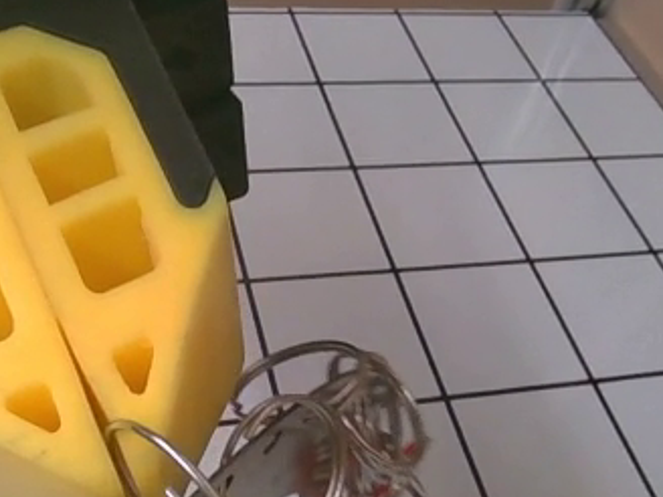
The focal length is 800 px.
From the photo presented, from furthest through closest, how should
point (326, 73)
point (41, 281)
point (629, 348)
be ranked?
point (326, 73) > point (629, 348) > point (41, 281)

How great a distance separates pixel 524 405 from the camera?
481 mm

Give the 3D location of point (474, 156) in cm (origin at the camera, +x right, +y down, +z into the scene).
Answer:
(10.7, -6.8, 63.6)

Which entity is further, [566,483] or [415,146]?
[415,146]

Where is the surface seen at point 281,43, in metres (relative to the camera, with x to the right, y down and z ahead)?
(-0.043, -0.169, 0.688)

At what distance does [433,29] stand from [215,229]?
68.9 centimetres

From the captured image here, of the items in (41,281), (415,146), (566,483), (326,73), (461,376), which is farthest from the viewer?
(326,73)

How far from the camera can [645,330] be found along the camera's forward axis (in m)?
0.545

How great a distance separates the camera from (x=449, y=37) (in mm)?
746

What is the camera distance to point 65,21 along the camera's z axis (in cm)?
10.6

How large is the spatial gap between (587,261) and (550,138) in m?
0.134

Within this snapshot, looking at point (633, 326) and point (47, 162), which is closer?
point (47, 162)

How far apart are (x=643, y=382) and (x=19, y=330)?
491 millimetres

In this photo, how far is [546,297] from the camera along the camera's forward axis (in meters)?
0.547

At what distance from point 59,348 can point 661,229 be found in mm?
601

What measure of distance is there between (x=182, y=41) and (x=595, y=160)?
0.565m

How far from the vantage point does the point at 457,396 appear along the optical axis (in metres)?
0.475

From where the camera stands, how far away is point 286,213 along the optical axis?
0.551m

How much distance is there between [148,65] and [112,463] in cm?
5.2

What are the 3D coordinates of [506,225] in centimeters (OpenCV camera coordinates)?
(12.3, -1.5, 58.8)

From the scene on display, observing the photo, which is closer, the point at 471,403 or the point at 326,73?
the point at 471,403

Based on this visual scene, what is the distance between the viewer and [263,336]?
475 millimetres

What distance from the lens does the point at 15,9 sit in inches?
4.18
